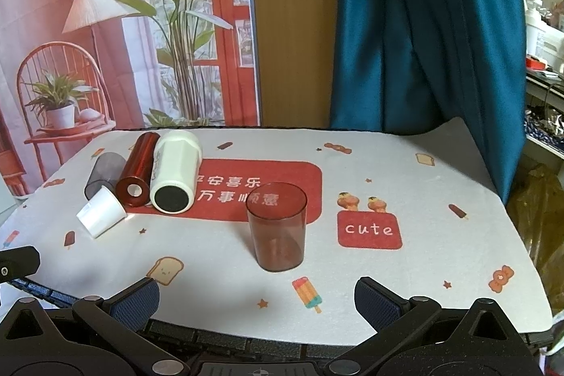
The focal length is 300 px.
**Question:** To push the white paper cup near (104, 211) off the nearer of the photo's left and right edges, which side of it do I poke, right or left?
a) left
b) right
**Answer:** b

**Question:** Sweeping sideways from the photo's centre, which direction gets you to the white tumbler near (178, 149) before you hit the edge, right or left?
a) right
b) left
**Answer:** b

